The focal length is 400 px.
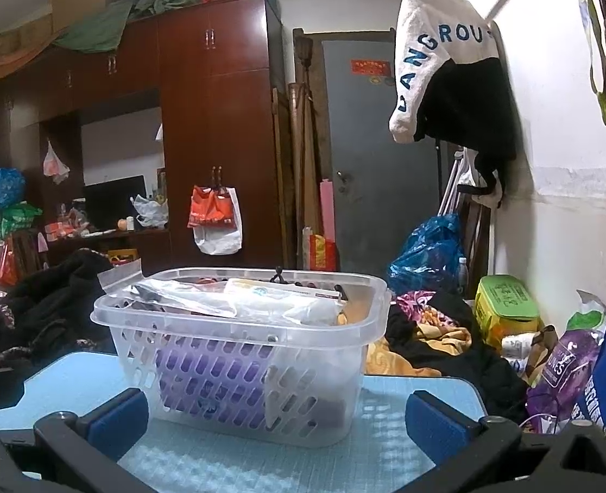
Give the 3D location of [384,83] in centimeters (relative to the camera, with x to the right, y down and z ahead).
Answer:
(58.3, -116.6, 268.8)

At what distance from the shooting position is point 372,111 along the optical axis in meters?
2.727

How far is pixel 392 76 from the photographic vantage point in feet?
8.778

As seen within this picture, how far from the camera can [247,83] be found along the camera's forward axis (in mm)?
2493

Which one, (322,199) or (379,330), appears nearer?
(379,330)

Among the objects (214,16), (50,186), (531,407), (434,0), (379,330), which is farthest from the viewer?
(50,186)

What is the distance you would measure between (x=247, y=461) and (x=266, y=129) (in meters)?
2.406

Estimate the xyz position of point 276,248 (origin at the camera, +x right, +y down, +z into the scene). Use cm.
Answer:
(-17.5, 1.0, 263.9)

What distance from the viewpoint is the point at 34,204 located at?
9.280 ft

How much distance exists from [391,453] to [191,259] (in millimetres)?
2542

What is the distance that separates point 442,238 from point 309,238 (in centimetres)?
117.3

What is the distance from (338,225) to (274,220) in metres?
0.509

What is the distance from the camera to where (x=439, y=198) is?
280.5cm

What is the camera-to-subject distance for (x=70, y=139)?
3081mm

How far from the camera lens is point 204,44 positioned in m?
2.469

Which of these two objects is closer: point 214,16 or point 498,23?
point 498,23

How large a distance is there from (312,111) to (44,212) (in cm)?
227.5

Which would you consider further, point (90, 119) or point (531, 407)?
point (90, 119)

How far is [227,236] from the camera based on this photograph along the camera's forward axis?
2.608 meters

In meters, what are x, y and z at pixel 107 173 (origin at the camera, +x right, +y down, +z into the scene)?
(-1.693, -0.684, 3.228)

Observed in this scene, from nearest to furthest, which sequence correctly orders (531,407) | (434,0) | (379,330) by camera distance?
(379,330) < (531,407) < (434,0)

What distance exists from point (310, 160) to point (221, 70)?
0.899 metres

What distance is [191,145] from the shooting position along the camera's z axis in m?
2.605
